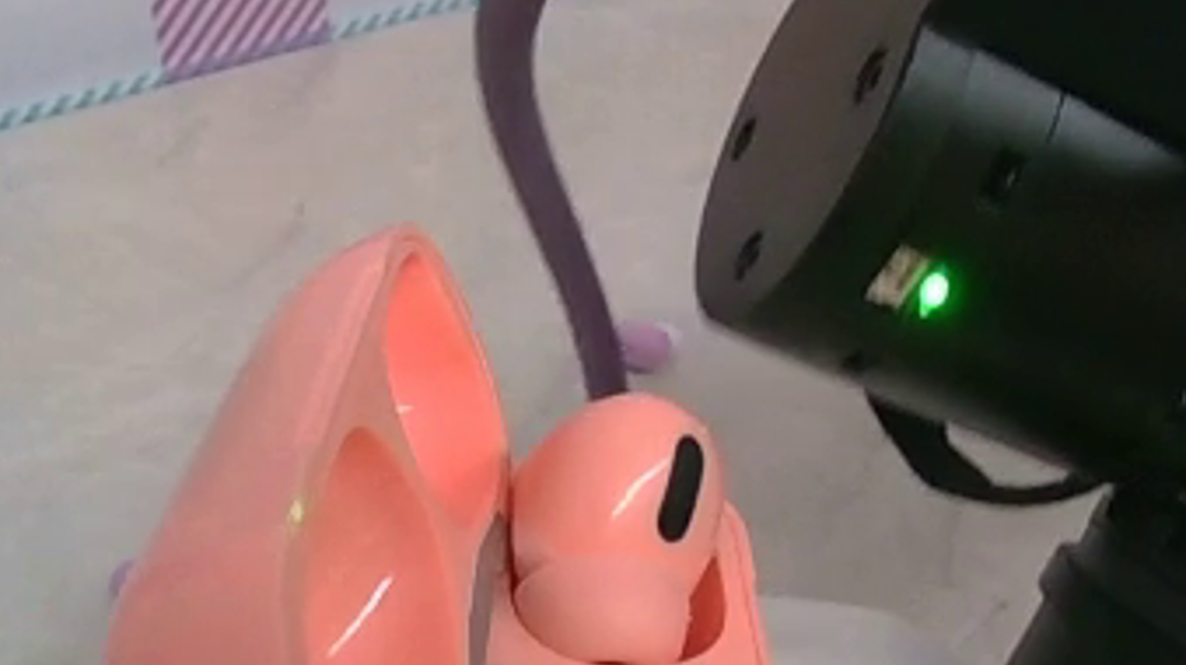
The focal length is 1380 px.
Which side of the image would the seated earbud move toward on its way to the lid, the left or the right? Left
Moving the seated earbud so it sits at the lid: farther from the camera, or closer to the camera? Closer
